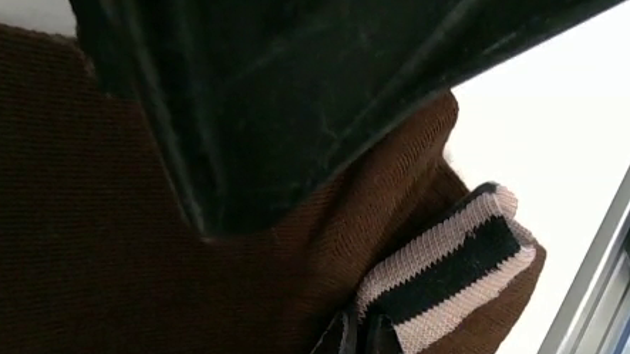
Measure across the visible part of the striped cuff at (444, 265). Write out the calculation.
Actual size ≈ 2.4 cm
Endpoints: (421, 235), (477, 308)
Size in pixels = √((477 - 421)² + (308 - 235)²) = 92 px
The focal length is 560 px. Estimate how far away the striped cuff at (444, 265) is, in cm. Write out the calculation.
Distance = focal length × actual size / size in pixels = 560 × 2.4 / 92 = 14.6 cm
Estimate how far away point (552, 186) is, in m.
0.228
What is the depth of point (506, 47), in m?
0.058
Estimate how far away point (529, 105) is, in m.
0.203
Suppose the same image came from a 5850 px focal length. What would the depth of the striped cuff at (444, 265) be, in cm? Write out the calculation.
Distance = focal length × actual size / size in pixels = 5850 × 2.4 / 92 = 152.6 cm
